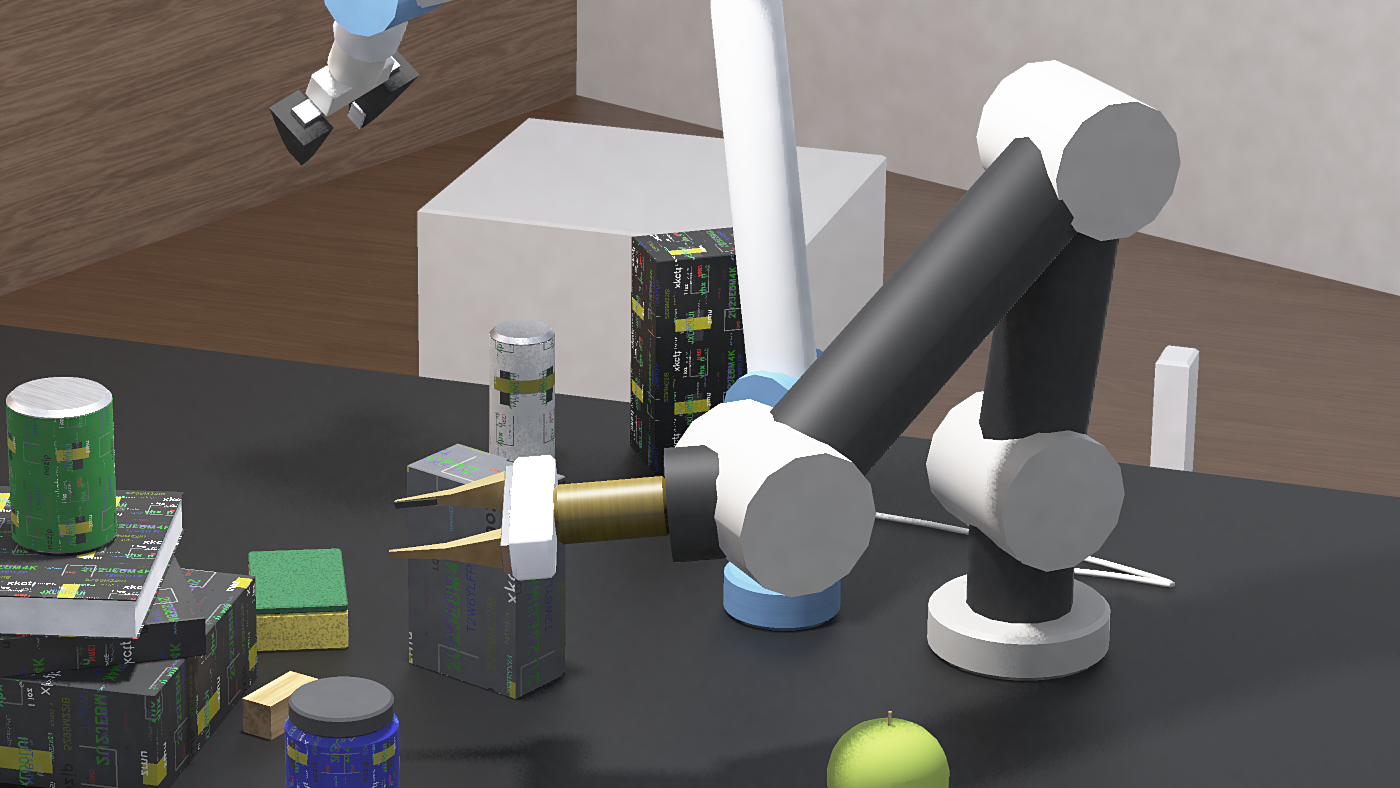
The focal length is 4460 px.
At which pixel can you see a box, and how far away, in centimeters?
[681, 334], 363.1 centimeters

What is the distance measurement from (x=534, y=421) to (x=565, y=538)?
55.2cm

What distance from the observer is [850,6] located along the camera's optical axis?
6830 mm

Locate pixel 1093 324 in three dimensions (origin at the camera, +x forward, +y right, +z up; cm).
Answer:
(324.1, 28.6, 5.1)

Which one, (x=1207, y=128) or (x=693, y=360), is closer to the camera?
(x=693, y=360)

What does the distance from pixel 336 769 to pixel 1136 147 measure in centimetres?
72.8

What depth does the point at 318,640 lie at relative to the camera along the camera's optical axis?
3.32 m

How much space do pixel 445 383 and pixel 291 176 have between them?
2.90 m

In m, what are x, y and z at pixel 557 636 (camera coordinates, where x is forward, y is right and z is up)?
(3.273, -0.105, -0.178)

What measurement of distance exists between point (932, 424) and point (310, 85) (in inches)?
99.99

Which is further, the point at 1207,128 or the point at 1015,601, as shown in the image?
the point at 1207,128

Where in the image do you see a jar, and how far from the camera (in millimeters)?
(342, 735), 2985 millimeters

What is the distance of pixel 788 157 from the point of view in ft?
10.76

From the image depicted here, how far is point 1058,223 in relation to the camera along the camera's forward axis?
3.17m

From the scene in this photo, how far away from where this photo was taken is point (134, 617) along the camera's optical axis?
3.07 m

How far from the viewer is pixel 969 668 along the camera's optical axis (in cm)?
329.9

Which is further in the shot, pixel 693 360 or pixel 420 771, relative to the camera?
pixel 693 360

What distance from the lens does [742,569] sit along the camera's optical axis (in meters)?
3.04

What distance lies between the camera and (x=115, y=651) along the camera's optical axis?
3.10 meters
